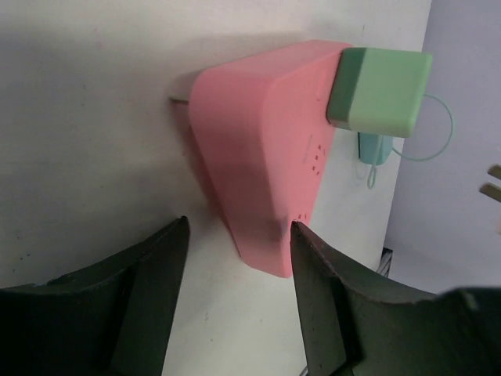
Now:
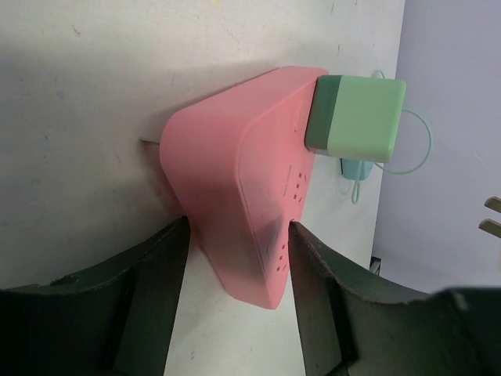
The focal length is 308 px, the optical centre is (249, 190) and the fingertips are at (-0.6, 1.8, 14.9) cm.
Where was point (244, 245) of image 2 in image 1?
[263, 208]
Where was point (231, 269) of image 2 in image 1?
[248, 234]
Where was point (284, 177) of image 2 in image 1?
[305, 145]
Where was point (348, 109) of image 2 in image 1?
[372, 80]
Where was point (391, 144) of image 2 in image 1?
[412, 117]
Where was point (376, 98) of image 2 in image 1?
[401, 69]
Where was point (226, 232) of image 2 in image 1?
[247, 193]
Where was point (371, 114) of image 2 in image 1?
[394, 86]
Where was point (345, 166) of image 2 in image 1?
[363, 150]
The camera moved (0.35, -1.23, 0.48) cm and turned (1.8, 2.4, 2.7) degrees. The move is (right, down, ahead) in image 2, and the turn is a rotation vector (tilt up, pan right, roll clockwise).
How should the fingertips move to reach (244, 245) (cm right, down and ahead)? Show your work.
In image 1: (263, 208)
Lens distortion: small
Without the rotation = (263, 208) rotated by (-1.8, -2.4, -2.7) degrees = (251, 217)
Disparity in y = 217 − 245 = -28 px
Pixels from centre = 217 − 190 = 27 px
Depth = (focal length × move down − pixels from centre × move ahead) ÷ disparity = (308 × (-1.23) − 27 × 0.48) ÷ (-28) = (-378.84 − 12.96) ÷ (-28) = -391.8 ÷ (-28) = 14.0 cm
Right of the camera = (x − centre x) × depth ÷ focal length = (244 − 249) × 14.0 ÷ 308 = -0.2 cm
Down from the camera = (y − centre y) × depth ÷ focal length = (245 − 190) × 14.0 ÷ 308 = 2.5 cm
Offset = (right, down, depth) − fingertips = (-0.2, 2.5, 14.0) − (-0.6, 1.8, 14.9) = (0.4, 0.7, -0.9) cm
Would the fingertips close on that exact spot? yes
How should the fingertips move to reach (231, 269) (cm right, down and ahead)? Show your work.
In image 1: (248, 234)
Lens distortion: small
Without the rotation = (248, 234) rotated by (-1.8, -2.4, -2.7) degrees = (237, 244)
Disparity in y = 244 − 269 = -25 px
Pixels from centre = 244 − 190 = 54 px
Depth = (focal length × move down − pixels from centre × move ahead) ÷ disparity = (308 × (-1.23) − 54 × 0.48) ÷ (-25) = (-378.84 − 25.92) ÷ (-25) = -404.76 ÷ (-25) = 16.2 cm
Right of the camera = (x − centre x) × depth ÷ focal length = (231 − 249) × 16.2 ÷ 308 = -0.9 cm
Down from the camera = (y − centre y) × depth ÷ focal length = (269 − 190) × 16.2 ÷ 308 = 4.2 cm
Offset = (right, down, depth) − fingertips = (-0.9, 4.2, 16.2) − (-0.6, 1.8, 14.9) = (-0.3, 2.4, 1.3) cm
Would the fingertips close on that exact spot? no
